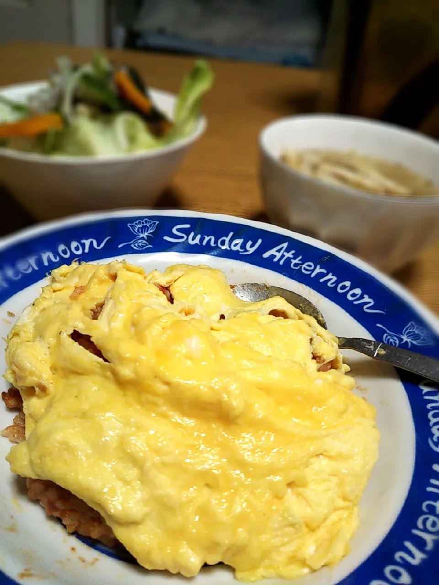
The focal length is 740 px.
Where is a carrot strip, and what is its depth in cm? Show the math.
Pixel: (139, 100)
Opposite edges: (115, 72), (166, 130)
Size in the image = √((166 - 115)² + (130 - 72)²) = 77 px
Physical size ≈ 5.8 cm
Distance = focal length × physical size / size in the image = 740 × 5.8 / 77 = 55.7 cm
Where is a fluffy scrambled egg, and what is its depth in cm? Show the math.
Pixel: (192, 419)
Opposite edges: (20, 320), (356, 516)
Size in the image = √((356 - 20)² + (516 - 320)²) = 389 px
Physical size ≈ 15.2 cm
Distance = focal length × physical size / size in the image = 740 × 15.2 / 389 = 28.9 cm
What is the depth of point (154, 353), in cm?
28.7
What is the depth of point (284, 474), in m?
0.29
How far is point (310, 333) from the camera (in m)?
0.32
